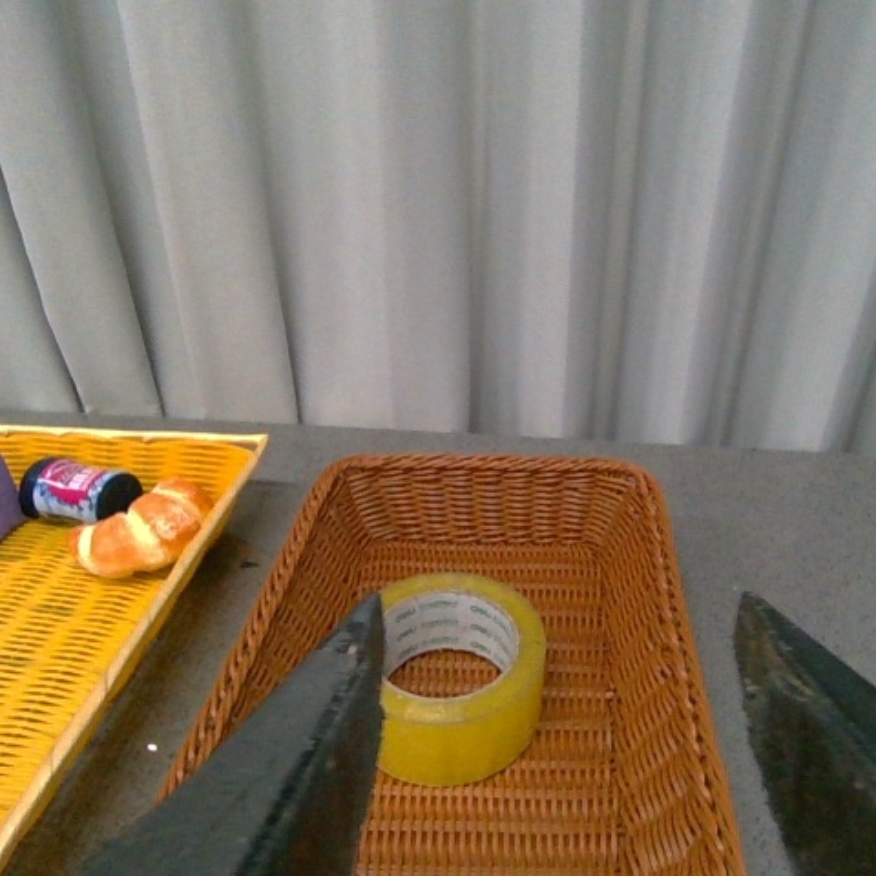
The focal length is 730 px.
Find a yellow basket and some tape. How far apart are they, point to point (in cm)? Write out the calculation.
Yellow basket: at (20, 643), depth ≈ 46.5 cm
Tape: at (455, 740), depth ≈ 35.2 cm
Difference across the image ≈ 28.6 cm
Depth difference = 46.5 - 35.2 = 11.3 cm
Straight-line distance = sqrt(difference across the image^2 + depth difference^2) = sqrt(28.6^2 + 11.3^2) = 30.8 cm
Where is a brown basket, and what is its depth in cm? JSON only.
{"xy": [617, 789], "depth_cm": 37.2}
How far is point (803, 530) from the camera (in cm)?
58.9
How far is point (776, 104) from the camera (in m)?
0.587
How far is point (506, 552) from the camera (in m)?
0.538
